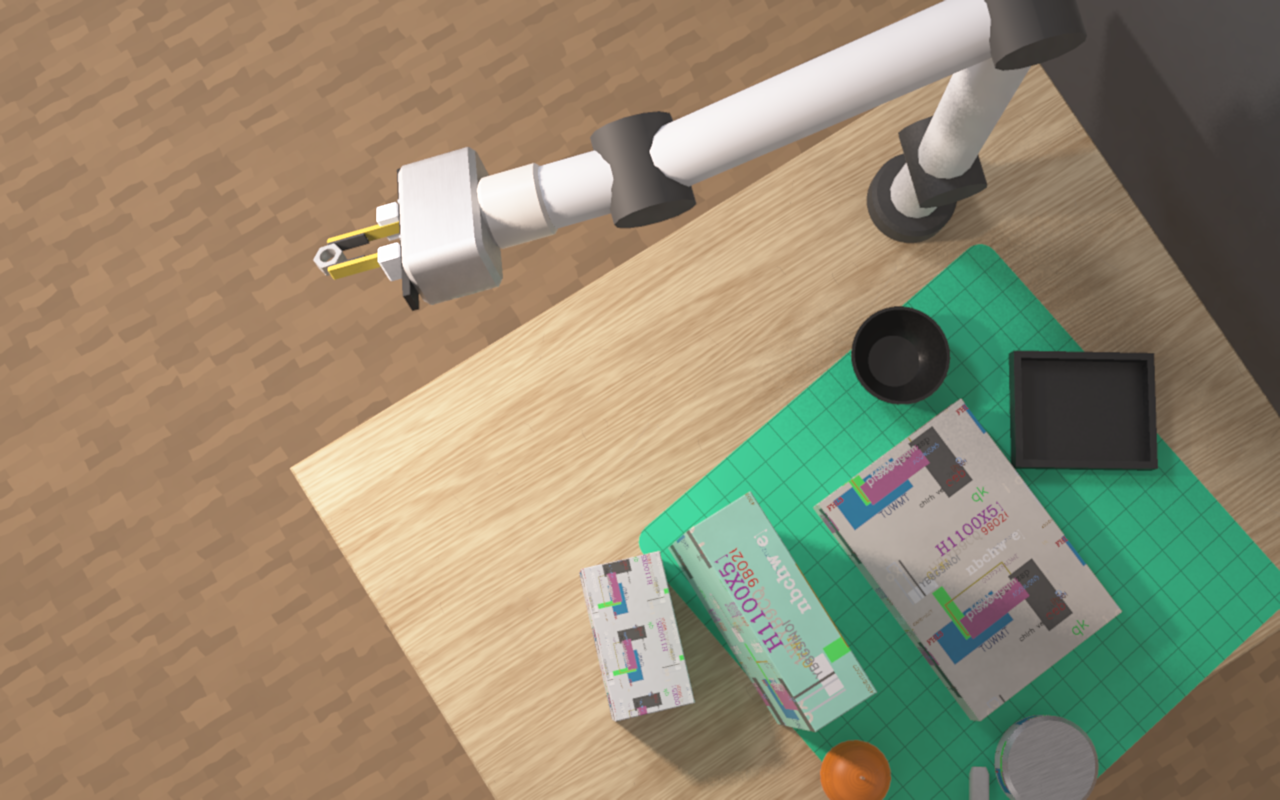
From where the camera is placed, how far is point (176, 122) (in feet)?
8.030

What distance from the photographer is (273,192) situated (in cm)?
244.2

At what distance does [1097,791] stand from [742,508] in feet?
3.768

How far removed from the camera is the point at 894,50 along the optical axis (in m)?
1.200

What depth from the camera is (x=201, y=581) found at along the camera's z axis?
2365mm

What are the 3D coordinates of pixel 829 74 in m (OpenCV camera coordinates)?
(0.124, -0.212, 1.220)

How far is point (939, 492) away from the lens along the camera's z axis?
64.98 inches

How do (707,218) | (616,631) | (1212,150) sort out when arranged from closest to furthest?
(616,631), (707,218), (1212,150)

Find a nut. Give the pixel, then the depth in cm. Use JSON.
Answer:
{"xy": [326, 255], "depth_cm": 135.0}

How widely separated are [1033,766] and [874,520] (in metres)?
0.252

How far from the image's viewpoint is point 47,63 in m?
2.449

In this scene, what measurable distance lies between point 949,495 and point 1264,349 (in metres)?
0.518

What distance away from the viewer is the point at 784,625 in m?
1.441

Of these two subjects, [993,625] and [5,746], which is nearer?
[993,625]

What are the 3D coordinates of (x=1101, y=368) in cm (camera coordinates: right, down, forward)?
(42.2, -2.9, 170.8)

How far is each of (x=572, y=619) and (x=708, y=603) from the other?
125 millimetres

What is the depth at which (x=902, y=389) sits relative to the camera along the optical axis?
1690 millimetres

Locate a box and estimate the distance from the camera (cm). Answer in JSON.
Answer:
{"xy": [771, 617], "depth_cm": 144.1}

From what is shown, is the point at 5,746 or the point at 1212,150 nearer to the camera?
the point at 1212,150
